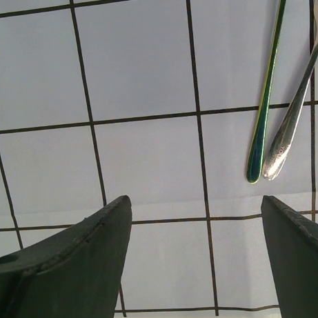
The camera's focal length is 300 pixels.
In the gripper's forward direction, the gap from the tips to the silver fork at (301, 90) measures 9.3 centimetres.
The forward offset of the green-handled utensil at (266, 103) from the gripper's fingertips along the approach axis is 8.9 centimetres.
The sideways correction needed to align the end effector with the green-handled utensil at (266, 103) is 5.0 centimetres right.
